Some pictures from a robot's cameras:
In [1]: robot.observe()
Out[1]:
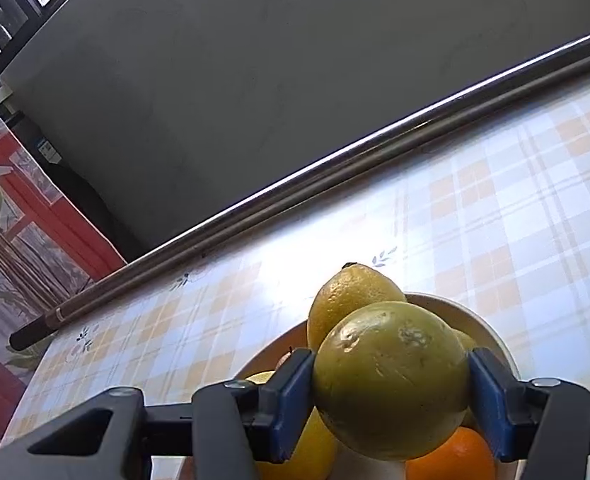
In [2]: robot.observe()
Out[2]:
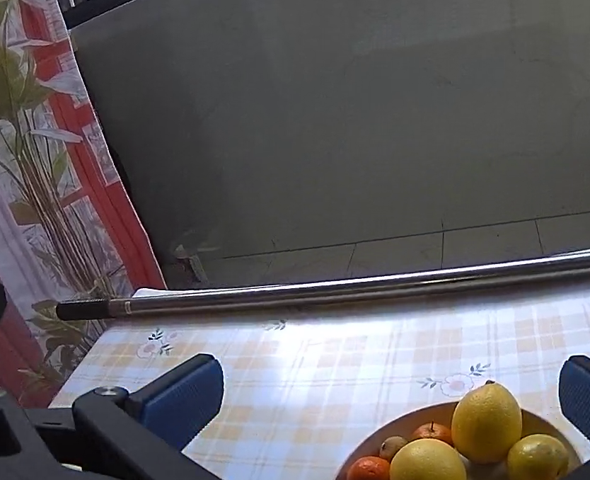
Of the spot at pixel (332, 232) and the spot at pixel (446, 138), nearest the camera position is the spot at pixel (446, 138).
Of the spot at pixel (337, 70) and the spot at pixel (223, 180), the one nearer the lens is the spot at pixel (337, 70).
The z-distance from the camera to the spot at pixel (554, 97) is 1.34 m.
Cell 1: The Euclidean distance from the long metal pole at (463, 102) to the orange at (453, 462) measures 0.33 m.
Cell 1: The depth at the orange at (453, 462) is 0.16 m.
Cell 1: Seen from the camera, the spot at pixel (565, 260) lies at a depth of 0.25 m.
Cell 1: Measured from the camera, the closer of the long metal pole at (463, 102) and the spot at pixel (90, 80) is the long metal pole at (463, 102).
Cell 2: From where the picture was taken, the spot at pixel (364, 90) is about 1.51 m away.
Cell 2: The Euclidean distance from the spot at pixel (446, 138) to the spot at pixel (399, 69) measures 0.25 m.
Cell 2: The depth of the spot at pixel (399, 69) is 1.45 m.
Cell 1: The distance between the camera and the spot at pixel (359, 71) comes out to 1.42 m.
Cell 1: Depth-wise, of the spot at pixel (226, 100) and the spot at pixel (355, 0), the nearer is the spot at pixel (355, 0).
